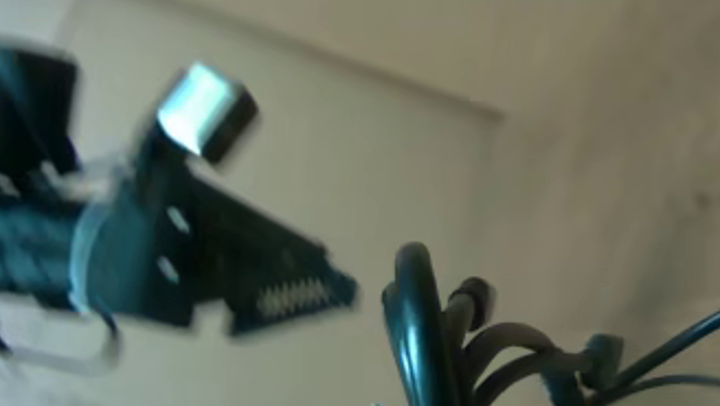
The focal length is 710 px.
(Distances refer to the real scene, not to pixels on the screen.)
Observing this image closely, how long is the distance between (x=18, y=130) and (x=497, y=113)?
800 millimetres

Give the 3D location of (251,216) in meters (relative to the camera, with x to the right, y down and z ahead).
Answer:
(-0.046, 0.006, 0.320)

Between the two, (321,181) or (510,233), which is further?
(321,181)

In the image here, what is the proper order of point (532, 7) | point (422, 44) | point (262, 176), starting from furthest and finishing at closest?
point (262, 176), point (422, 44), point (532, 7)

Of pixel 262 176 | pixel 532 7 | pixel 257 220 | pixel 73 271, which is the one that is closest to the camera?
pixel 257 220

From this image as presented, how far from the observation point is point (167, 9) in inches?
44.54

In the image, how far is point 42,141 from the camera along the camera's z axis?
0.38 m

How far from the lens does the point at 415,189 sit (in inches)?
42.96

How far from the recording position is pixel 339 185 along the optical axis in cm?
107.7

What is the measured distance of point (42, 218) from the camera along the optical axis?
1.193 feet

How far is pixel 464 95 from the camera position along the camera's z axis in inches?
41.72

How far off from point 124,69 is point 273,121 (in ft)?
0.75

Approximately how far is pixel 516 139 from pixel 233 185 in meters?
0.41

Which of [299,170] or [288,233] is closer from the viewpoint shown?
[288,233]

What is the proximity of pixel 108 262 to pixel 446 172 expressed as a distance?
0.82 m

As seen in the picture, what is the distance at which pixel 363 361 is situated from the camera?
1.01 m

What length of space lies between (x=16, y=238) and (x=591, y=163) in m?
0.46

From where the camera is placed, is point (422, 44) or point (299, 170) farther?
point (299, 170)

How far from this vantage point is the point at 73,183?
38.9cm

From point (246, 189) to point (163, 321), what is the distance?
2.468 ft

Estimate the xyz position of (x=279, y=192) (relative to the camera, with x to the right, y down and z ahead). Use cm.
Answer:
(-11.2, -1.6, 106.1)

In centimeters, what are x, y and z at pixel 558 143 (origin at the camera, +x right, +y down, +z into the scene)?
(21.6, -6.4, 75.3)

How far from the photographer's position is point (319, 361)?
39.42 inches
